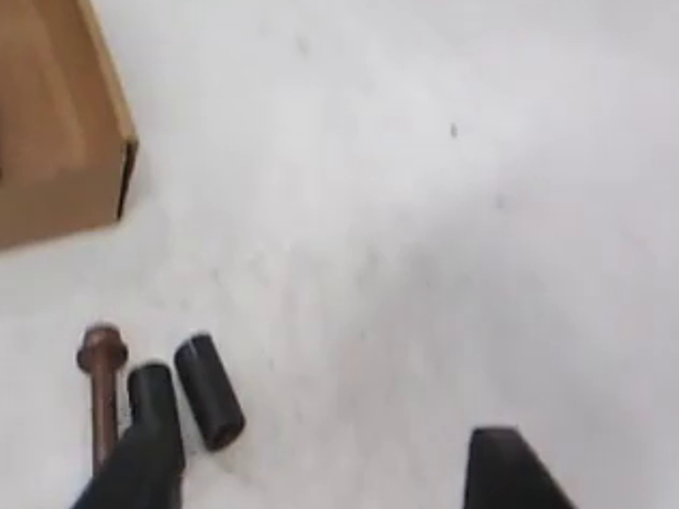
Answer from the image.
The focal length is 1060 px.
Along the camera's viewing axis, the sleeves seen at <207, 389> is 13.3 inches out.
Along the camera's viewing axis, the point at <540, 366> is 15.3 inches out.
Along the camera's viewing axis, the point at <168, 80> is 16.4 inches out.
Along the camera's viewing axis, the point at <321, 263> is 15.3 inches out.
Along the camera's viewing axis, the point at <564, 430> is 14.8 inches out.
Along the camera's viewing axis, the point at <471, 194> is 16.7 inches out.
